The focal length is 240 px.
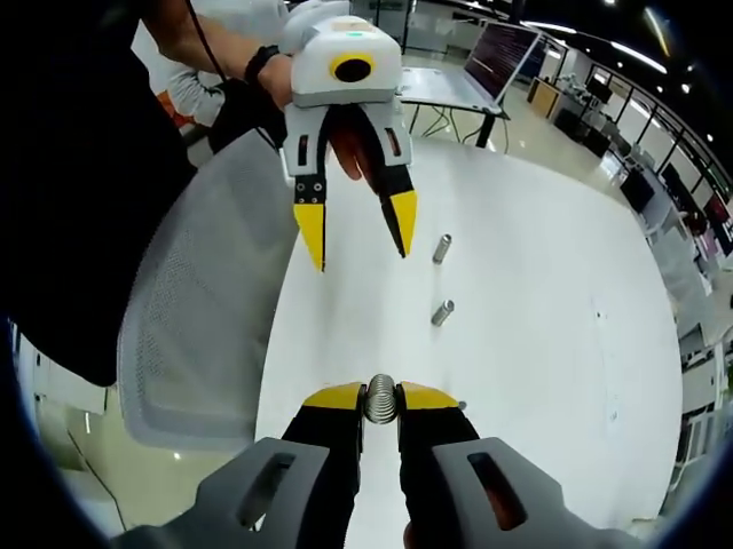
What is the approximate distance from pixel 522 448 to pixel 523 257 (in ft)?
1.048

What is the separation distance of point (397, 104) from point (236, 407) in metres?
0.383

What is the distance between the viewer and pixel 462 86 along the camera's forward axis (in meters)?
0.468

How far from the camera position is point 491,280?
352 millimetres

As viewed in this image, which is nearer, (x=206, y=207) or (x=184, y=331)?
(x=184, y=331)

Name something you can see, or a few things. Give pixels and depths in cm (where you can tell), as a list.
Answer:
- grey mesh chair (201, 297)
- spring (380, 398): 11.0 cm

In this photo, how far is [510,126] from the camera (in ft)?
7.950

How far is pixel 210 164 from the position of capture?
242 millimetres

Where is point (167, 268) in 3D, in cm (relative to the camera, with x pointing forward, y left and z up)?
(20.5, 24.3, 1.3)

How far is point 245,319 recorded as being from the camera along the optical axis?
0.334m

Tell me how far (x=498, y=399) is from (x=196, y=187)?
0.483 metres

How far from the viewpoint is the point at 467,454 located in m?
0.051

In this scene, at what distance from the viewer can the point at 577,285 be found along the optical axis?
0.359 metres

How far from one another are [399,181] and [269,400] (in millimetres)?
282

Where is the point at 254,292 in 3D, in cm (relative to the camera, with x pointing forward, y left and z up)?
(35.2, 19.3, -2.0)

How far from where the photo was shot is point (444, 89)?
44.7 centimetres

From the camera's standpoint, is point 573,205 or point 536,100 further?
point 536,100

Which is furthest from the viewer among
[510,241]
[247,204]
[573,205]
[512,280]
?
[573,205]
